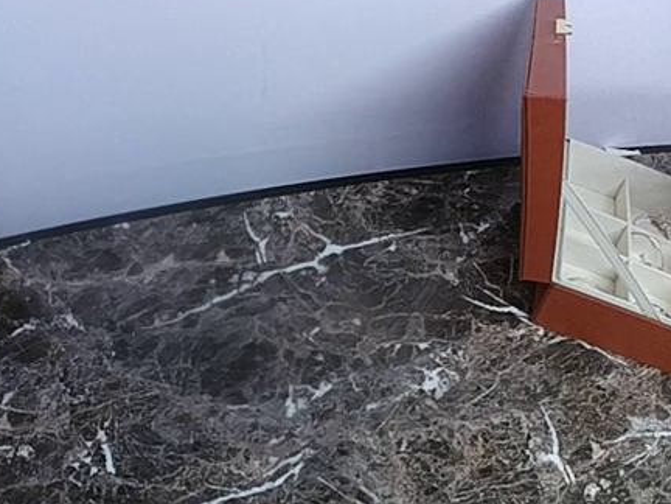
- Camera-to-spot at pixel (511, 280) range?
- about 49.8 cm
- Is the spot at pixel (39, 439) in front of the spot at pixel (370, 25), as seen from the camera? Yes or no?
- yes
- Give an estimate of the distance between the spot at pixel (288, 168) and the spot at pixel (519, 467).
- about 37.4 cm
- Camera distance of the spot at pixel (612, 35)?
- about 54.3 cm
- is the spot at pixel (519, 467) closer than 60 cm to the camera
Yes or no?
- yes
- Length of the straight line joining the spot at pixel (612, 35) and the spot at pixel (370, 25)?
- about 30.9 cm
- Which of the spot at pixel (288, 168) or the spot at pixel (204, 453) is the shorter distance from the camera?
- the spot at pixel (204, 453)
